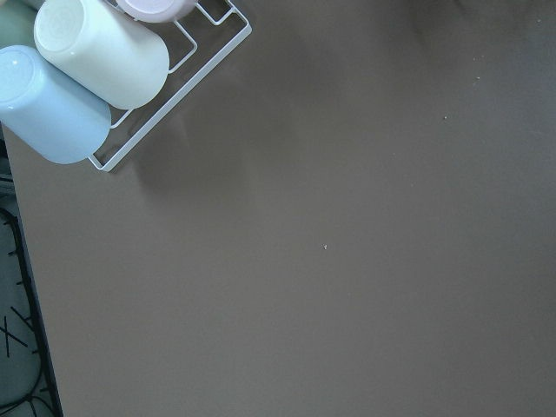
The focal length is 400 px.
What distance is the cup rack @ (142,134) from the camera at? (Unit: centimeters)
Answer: approximately 44.5 centimeters
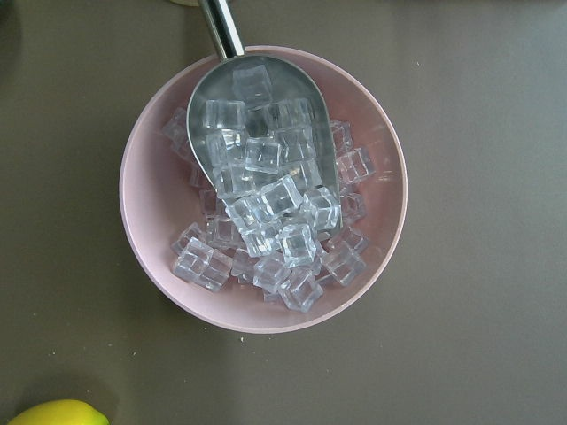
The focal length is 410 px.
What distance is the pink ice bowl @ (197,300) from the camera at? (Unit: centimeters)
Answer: approximately 30.1 centimeters
